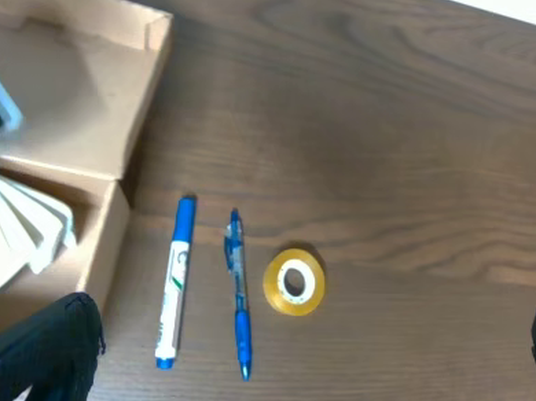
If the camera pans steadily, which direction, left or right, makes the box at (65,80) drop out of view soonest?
right

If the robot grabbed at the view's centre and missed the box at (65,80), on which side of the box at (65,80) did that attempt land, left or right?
right

